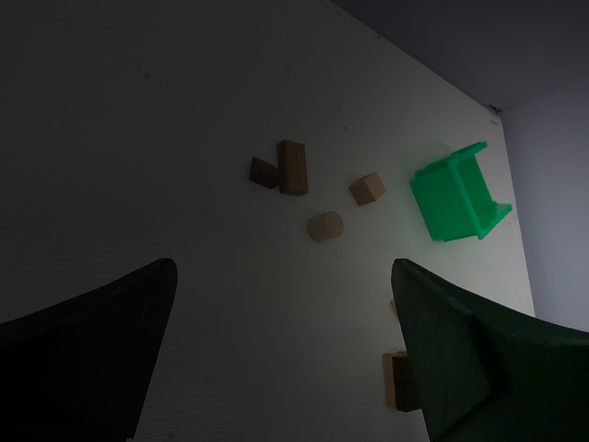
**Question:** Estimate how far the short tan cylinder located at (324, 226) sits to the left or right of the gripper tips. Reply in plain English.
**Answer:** Probably 36 mm right.

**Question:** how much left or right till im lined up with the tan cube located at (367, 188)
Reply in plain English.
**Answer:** 94 mm right.

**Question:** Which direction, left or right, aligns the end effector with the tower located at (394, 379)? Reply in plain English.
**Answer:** Right, as far as I can tell.

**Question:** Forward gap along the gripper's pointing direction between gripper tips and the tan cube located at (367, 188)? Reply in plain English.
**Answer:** 250 mm.

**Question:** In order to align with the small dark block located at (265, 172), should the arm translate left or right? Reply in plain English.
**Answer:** I'd say left.

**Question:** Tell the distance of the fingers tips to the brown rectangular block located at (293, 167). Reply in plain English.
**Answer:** 263 mm away.

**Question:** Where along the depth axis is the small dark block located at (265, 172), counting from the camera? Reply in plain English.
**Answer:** Depth: 366 mm.

